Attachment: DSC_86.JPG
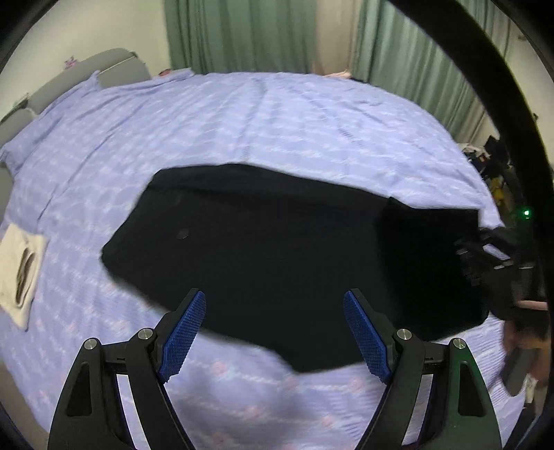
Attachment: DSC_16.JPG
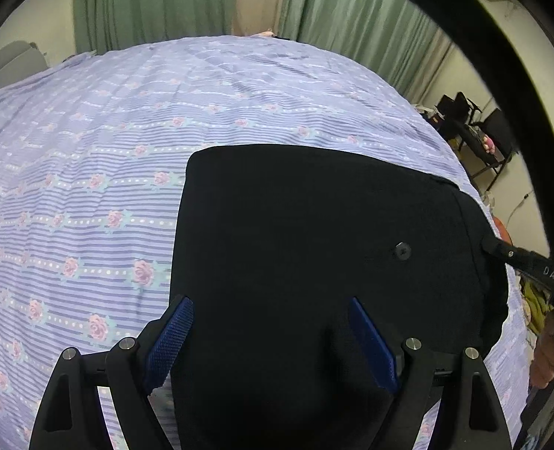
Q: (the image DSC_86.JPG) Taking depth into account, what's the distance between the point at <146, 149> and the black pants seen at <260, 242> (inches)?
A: The real-world distance between the point at <146, 149> and the black pants seen at <260, 242> is approximately 12.2 inches.
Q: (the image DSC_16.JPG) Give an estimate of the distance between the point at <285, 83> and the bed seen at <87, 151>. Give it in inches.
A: A straight line from the point at <285, 83> to the bed seen at <87, 151> would be 12.0 inches long.
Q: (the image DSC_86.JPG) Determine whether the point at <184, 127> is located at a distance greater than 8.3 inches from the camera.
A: Yes
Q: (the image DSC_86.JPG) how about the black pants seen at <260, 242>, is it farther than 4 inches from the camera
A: Yes
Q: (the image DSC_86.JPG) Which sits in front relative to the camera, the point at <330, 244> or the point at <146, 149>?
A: In the comparison between the point at <330, 244> and the point at <146, 149>, the closer to the camera is the point at <330, 244>.
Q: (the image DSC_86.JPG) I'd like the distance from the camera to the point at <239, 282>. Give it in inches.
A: The distance from the camera to the point at <239, 282> is 7.8 inches.
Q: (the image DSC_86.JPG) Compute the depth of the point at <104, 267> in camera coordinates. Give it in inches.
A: From where the picture was taken, the point at <104, 267> is about 7.9 inches away.
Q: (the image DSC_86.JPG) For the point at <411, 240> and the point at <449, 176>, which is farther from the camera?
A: Between the point at <411, 240> and the point at <449, 176>, the one lying at greater depth is the point at <449, 176>.
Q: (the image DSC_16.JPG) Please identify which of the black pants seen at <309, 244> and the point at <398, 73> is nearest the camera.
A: Comparing the black pants seen at <309, 244> with the point at <398, 73>, the nearer to the camera is the black pants seen at <309, 244>.
